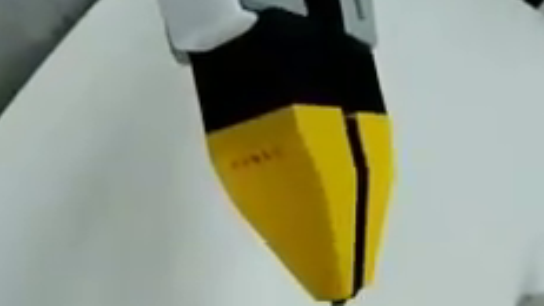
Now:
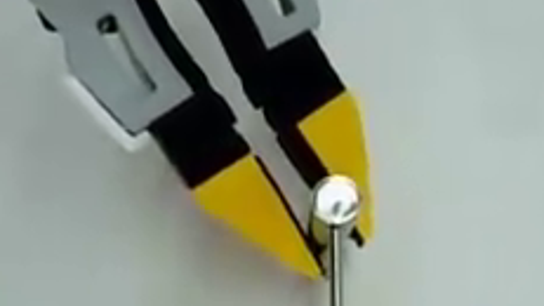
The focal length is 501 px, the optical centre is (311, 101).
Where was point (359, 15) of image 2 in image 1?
[382, 250]
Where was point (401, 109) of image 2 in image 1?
out of view
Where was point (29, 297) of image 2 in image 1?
out of view
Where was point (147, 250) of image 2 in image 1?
out of view
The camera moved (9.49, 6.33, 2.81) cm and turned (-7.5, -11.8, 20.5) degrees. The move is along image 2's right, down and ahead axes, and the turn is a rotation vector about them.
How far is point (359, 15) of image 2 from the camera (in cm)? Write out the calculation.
In image 1: (382, 250)
Lens distortion: too large to triangulate
Depth ≈ 24.3 cm
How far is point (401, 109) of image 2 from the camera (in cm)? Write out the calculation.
In image 1: out of view, so can't triangulate
Depth ≈ 21.5 cm
